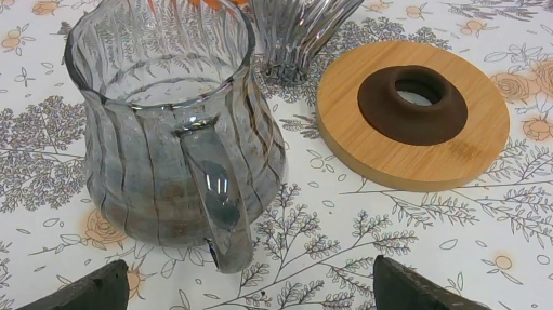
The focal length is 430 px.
Operator: is the wooden disc seen at (395, 164) thinner than 5 centimeters across
Write 1 for yes and 0 for no.
Robot: 0
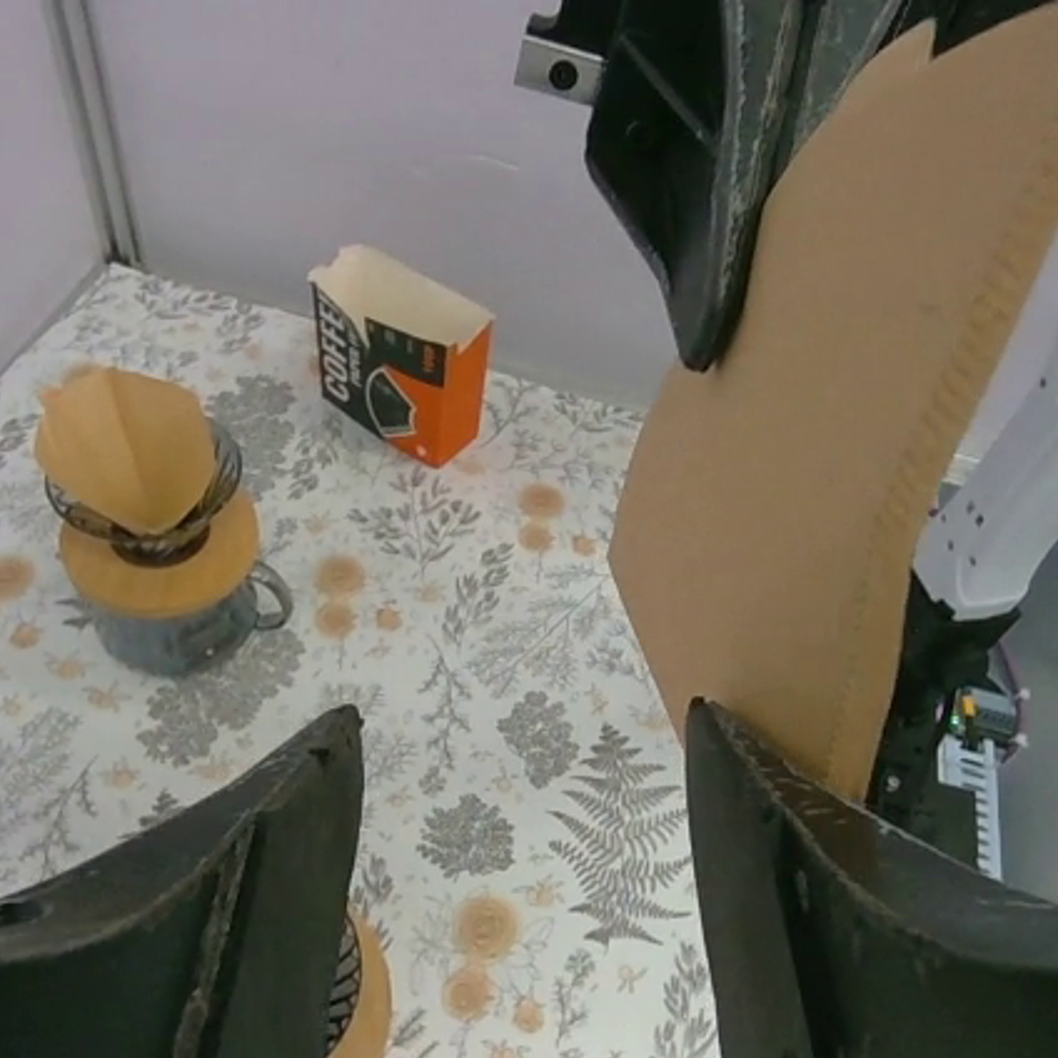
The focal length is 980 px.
Operator: is the brown paper coffee filter seen at (123, 437) thinner than 6 centimeters across
Write 1 for yes and 0 for no.
Robot: 0
